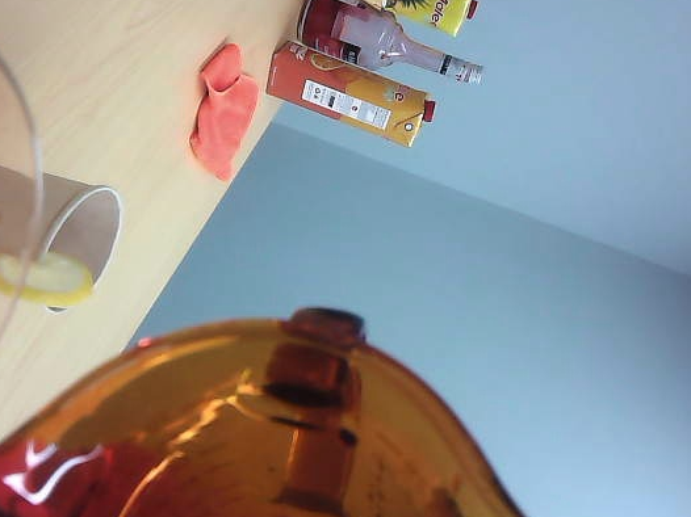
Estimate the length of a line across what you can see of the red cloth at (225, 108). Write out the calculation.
True size: about 16.1 cm
Endpoints: (216, 175), (235, 45)
Apparent size = sqrt((235 - 216)^2 + (175 - 45)^2) = 131 px
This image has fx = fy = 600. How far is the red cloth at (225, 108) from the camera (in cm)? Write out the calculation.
Depth = focal length * true size / apparent size = 600 * 16.1 / 131 = 73.7 cm
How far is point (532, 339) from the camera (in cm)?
212.6
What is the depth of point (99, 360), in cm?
66.1
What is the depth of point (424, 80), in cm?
224.3
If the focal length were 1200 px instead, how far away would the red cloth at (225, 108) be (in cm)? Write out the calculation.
Depth = focal length * true size / apparent size = 1200 * 16.1 / 131 = 147.5 cm
